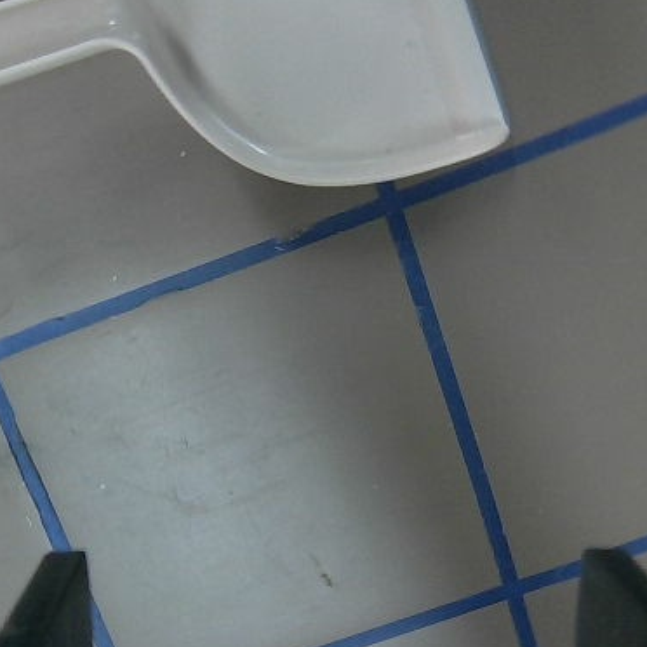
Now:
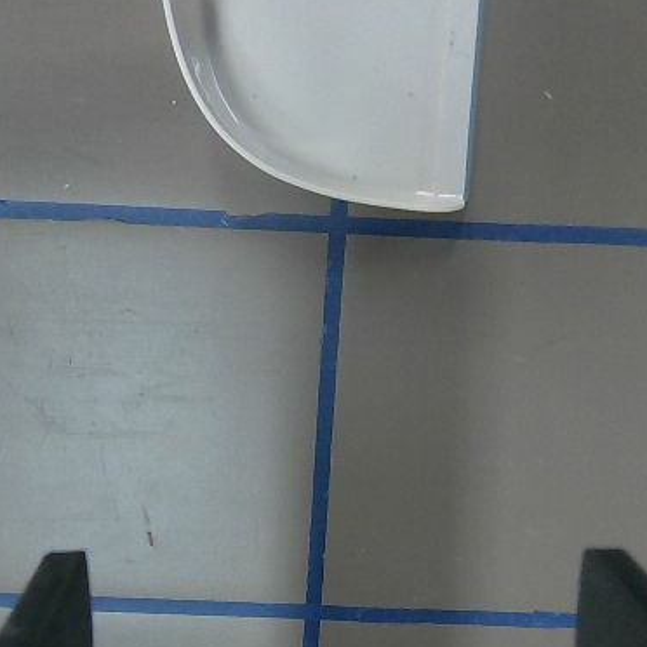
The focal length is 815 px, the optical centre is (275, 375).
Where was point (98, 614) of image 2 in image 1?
out of view
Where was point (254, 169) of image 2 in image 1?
[287, 184]
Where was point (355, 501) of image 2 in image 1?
[513, 465]
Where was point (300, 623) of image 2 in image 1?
[503, 606]
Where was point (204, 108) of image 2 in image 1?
[215, 146]
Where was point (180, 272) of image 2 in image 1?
[254, 314]
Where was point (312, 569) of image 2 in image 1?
[496, 547]
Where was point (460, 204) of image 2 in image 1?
[504, 131]
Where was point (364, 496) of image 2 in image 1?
[520, 457]
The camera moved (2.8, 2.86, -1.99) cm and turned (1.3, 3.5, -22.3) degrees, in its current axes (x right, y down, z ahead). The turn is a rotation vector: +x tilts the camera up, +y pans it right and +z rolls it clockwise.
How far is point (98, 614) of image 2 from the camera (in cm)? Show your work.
In image 1: out of view, so can't triangulate
Estimated depth ≈ 50.3 cm
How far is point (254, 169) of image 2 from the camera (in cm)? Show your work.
In image 1: (287, 184)
Lens distortion: small
With the camera's turn undone = (287, 184) rotated by (-1.3, -3.5, 22.3) degrees = (306, 212)
Parallax in x = 306 − 254 = 52 px
Pixels from centre = 306 − 275 = 31 px
Depth = (focal length × move right − pixels from centre × move ahead) ÷ parallax = (815 × 2.8 − 31 × (-1.99)) ÷ 52 = (2282 − (-61.69)) ÷ 52 = 2343.69 ÷ 52 = 45.1 cm
